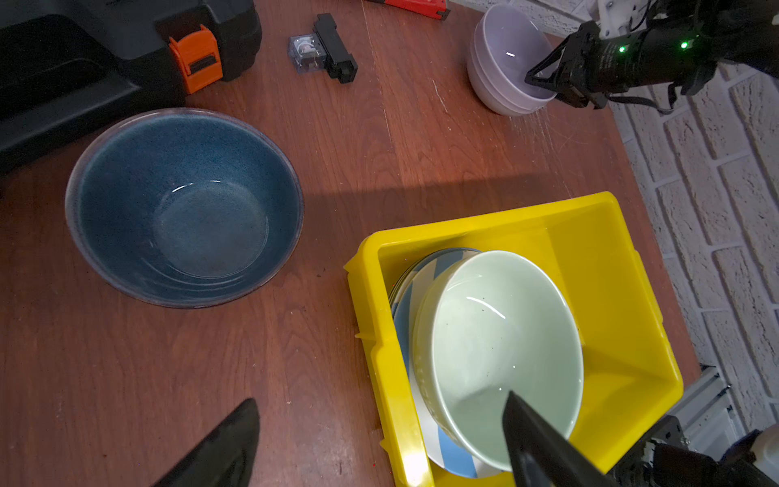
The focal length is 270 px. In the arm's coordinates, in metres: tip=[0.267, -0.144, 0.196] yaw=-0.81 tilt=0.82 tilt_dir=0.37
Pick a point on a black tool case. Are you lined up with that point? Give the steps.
Black tool case: pixel (87, 59)
Going straight down, the gripper lands at: (305, 365)
Offset right in the image ≈ -0.180 m
Offset up in the image ≈ 0.214 m
Image right, in the arm's axes = (cos(yaw), sin(yaw)) = (cos(-0.81), sin(-0.81)) = (0.689, -0.724)
Image up, in the arm's axes = (-sin(yaw), cos(yaw)) = (0.724, 0.689)
Move = offset right × image right + offset up × image up = -0.180 × (0.689, -0.724) + 0.214 × (0.724, 0.689) = (0.031, 0.278) m
Target = tip + move = (0.267, -0.144) + (0.031, 0.278) = (0.298, 0.134) m
Length of the move = √(0.031² + 0.278²) = 0.280 m
Lined up (within 0.02 m)? 0.280 ≥ 0.02, so no
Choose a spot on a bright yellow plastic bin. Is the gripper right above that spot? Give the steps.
Bright yellow plastic bin: pixel (572, 235)
Going straight down, the gripper lands at: (305, 365)
Offset right in the image ≈ 0.369 m
Offset up in the image ≈ 0.155 m
Image right, in the arm's axes = (cos(yaw), sin(yaw)) = (cos(-0.81), sin(-0.81)) = (0.689, -0.724)
Image up, in the arm's axes = (-sin(yaw), cos(yaw)) = (0.724, 0.689)
Move = offset right × image right + offset up × image up = 0.369 × (0.689, -0.724) + 0.155 × (0.724, 0.689) = (0.366, -0.160) m
Target = tip + move = (0.267, -0.144) + (0.366, -0.160) = (0.633, -0.304) m
Length of the move = √(0.366² + (-0.160)²) = 0.399 m
Lined up (within 0.02 m)? 0.399 ≥ 0.02, so no
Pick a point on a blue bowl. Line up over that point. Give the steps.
Blue bowl: pixel (185, 195)
Going straight down, the gripper lands at: (305, 365)
Offset right in the image ≈ -0.115 m
Offset up in the image ≈ 0.140 m
Image right, in the arm's axes = (cos(yaw), sin(yaw)) = (cos(-0.81), sin(-0.81)) = (0.689, -0.724)
Image up, in the arm's axes = (-sin(yaw), cos(yaw)) = (0.724, 0.689)
Move = offset right × image right + offset up × image up = -0.115 × (0.689, -0.724) + 0.140 × (0.724, 0.689) = (0.022, 0.180) m
Target = tip + move = (0.267, -0.144) + (0.022, 0.180) = (0.289, 0.036) m
Length of the move = √(0.022² + 0.180²) = 0.181 m
Lined up already (within 0.02 m)? 0.181 ≥ 0.02, so no
